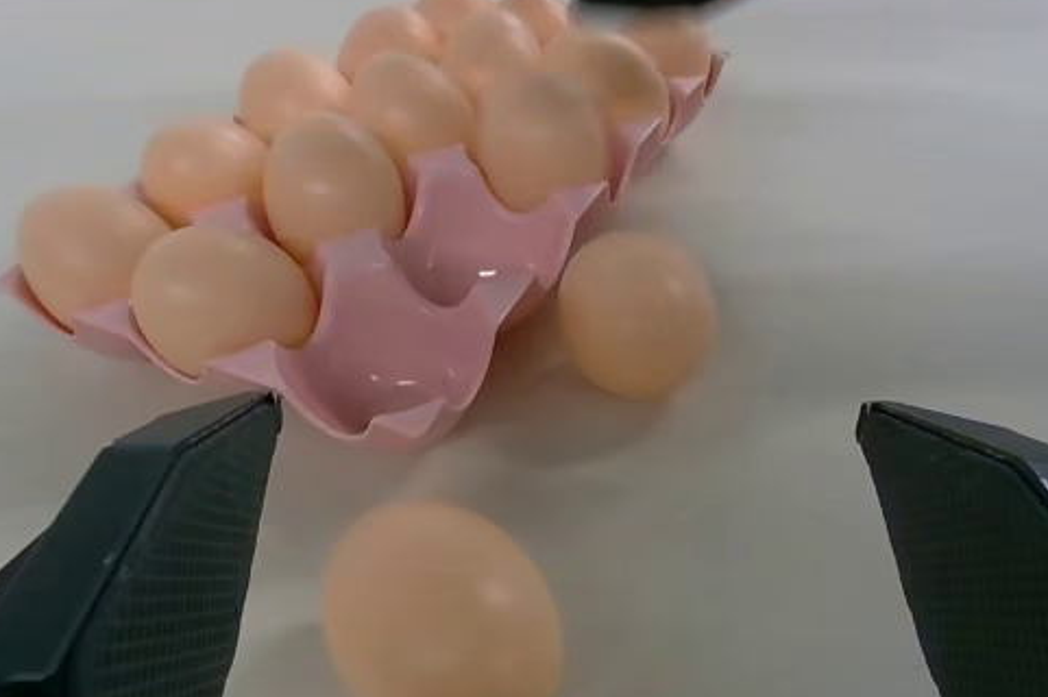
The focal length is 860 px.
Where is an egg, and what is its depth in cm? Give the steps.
Pixel: (83, 236)
Edge pixels: (42, 303), (117, 190)
Size in pixels = sqrt((117 - 42)**2 + (303 - 190)**2) = 136 px
Real size ~ 3.5 cm
Depth = focal length * real size / size in pixels = 860 * 3.5 / 136 = 22.1 cm
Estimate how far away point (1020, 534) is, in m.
0.072
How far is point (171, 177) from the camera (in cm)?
23.1
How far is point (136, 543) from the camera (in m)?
0.065
